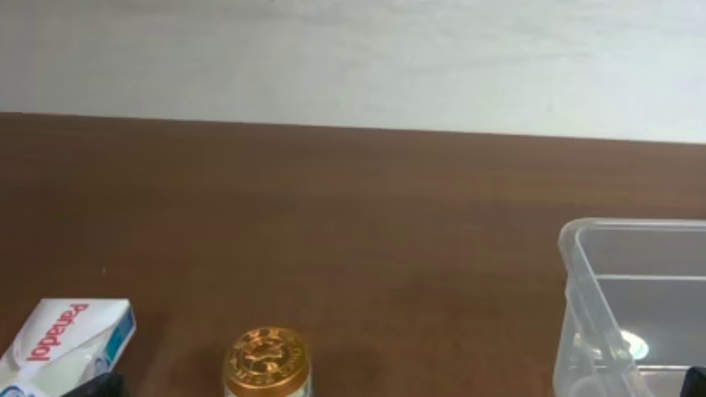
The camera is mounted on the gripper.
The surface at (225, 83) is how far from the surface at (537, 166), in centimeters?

34.7 centimeters or so.

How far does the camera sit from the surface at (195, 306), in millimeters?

376 millimeters, roughly.

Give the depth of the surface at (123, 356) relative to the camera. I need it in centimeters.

33.8 centimeters or so.

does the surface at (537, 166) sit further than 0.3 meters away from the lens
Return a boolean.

true

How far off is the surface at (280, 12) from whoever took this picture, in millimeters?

Roughly 587 millimeters.

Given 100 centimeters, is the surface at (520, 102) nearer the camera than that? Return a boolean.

true

